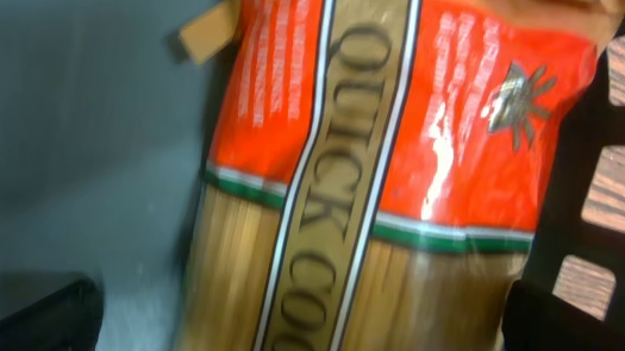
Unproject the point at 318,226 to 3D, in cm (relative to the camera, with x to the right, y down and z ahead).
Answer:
(0.1, 1.0, 7.5)

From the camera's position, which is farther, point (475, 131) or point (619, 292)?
point (619, 292)

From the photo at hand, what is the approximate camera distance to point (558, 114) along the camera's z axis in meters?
0.084

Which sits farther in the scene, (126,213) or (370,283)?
(126,213)

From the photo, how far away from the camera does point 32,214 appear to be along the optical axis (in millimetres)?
90

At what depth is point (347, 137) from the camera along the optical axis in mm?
71

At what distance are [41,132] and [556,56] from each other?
115 millimetres

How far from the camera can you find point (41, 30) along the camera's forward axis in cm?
8.4

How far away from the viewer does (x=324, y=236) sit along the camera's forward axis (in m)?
0.075

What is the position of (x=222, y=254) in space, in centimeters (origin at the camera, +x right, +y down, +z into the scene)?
(-2.0, 1.7, 8.3)

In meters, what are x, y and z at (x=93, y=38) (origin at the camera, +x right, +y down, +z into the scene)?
(-0.052, -0.032, 0.087)

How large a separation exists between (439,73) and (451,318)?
0.159 ft

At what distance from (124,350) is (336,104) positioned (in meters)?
0.086

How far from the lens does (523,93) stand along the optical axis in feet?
0.251

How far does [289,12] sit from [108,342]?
0.093 meters

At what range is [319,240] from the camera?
0.075 m

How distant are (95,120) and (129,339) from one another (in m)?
0.058

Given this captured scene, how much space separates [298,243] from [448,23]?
0.160ft

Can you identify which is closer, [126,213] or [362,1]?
[362,1]

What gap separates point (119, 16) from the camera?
0.288 ft

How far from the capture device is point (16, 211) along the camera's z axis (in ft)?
0.293
